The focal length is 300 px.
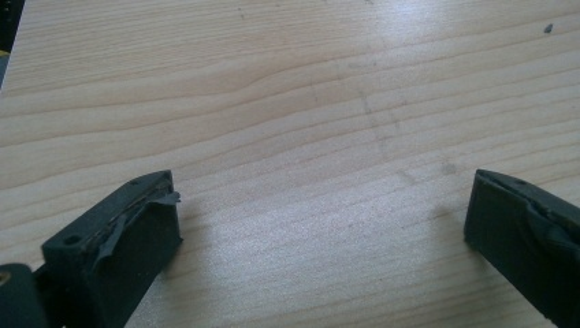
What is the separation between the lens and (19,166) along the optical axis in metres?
0.109

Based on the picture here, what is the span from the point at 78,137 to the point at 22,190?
0.085 feet

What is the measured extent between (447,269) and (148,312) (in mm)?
95

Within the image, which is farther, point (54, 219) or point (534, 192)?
point (54, 219)

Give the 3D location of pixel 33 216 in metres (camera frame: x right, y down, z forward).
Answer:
(-0.088, 0.018, 0.101)

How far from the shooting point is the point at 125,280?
0.065 m

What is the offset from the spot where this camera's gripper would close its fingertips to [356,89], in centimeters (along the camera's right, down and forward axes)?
(1.8, -3.9, 1.1)

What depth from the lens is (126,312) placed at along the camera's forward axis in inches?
2.57

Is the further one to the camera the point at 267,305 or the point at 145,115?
the point at 145,115

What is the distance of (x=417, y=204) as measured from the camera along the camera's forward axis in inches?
4.10

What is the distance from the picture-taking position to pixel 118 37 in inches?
5.42

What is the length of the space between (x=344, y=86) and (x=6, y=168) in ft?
0.437

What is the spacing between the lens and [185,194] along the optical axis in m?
0.106

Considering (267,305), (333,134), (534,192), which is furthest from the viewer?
(333,134)

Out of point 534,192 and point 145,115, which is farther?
point 145,115

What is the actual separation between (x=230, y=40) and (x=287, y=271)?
0.342ft

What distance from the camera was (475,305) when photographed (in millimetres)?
91

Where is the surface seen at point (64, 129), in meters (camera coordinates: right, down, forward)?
(-0.089, -0.014, 0.116)

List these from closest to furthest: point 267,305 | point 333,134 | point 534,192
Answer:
point 534,192, point 267,305, point 333,134

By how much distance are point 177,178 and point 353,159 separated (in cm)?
6.5

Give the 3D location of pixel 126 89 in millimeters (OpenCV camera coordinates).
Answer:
(-69, -32, 125)

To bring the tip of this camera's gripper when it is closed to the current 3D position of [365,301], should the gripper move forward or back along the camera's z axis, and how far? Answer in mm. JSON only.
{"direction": "back", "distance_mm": 22}

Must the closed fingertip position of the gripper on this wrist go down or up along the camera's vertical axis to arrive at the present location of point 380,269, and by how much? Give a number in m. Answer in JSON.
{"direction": "down", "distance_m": 0.027}

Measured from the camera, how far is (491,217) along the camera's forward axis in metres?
0.075

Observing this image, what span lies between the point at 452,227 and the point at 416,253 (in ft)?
0.053

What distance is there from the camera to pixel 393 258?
9.7 centimetres

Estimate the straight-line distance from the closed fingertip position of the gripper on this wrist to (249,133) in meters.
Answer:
0.032
